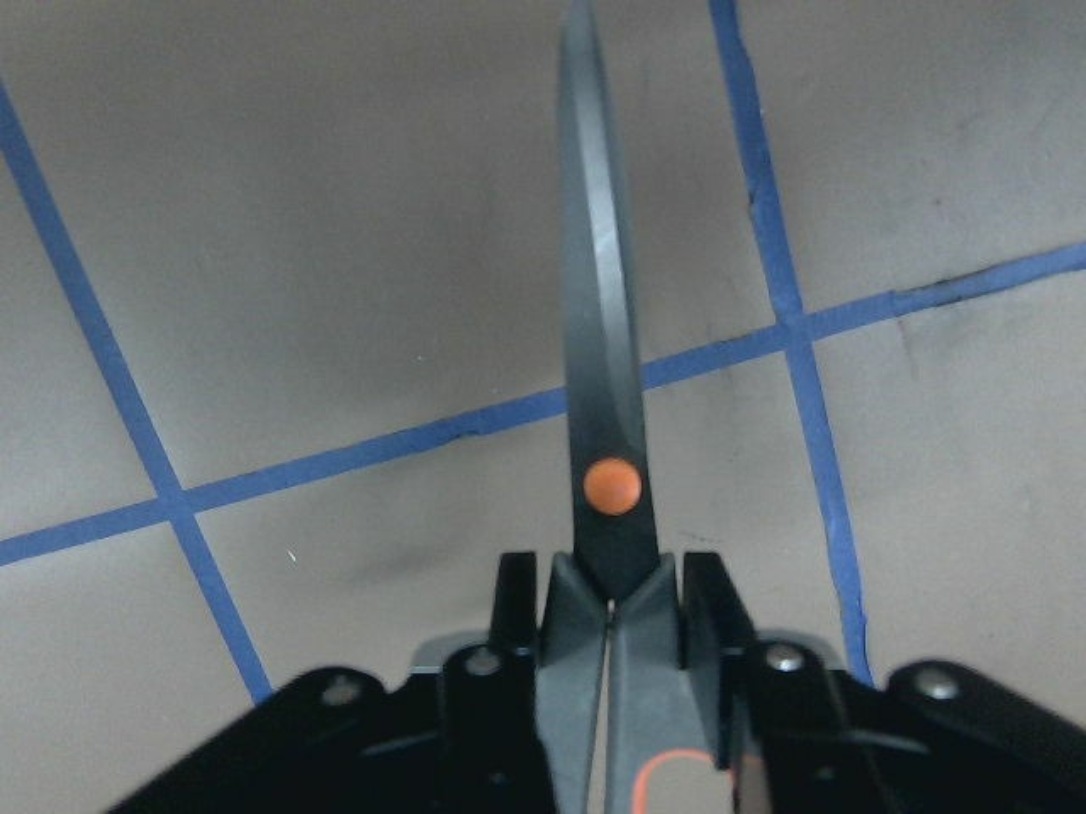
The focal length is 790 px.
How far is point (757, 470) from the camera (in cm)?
29.3
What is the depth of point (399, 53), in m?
0.261
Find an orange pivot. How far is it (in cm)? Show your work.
Pixel: (613, 479)
Opposite edges: (584, 487), (640, 487)
Apparent size = 640 - 584 = 56 px
Actual size ≈ 1.0 cm
Distance = focal length · actual size / apparent size = 790 · 1.0 / 56 = 14.1 cm
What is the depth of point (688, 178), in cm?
27.0
